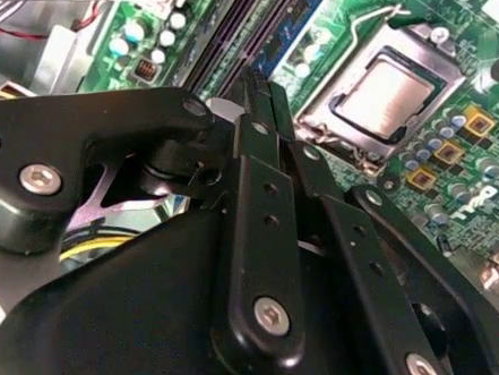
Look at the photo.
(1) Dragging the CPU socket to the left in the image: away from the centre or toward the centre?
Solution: toward the centre
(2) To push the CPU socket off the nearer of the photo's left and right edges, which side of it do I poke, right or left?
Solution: left
